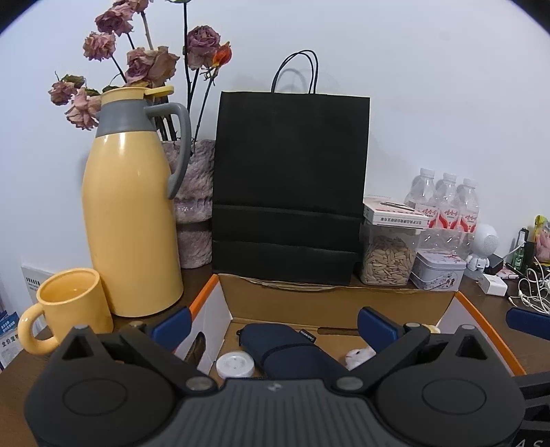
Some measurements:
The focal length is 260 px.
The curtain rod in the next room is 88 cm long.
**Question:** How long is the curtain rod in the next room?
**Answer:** 88 cm

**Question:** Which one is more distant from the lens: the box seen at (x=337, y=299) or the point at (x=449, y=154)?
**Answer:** The point at (x=449, y=154).

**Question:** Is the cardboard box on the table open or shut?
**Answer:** Open

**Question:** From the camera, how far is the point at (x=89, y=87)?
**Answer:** About 445 mm.

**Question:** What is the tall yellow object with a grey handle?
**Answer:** A jug

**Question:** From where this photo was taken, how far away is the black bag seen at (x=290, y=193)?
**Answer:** About 414 mm.

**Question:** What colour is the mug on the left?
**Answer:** The mug is yellow.

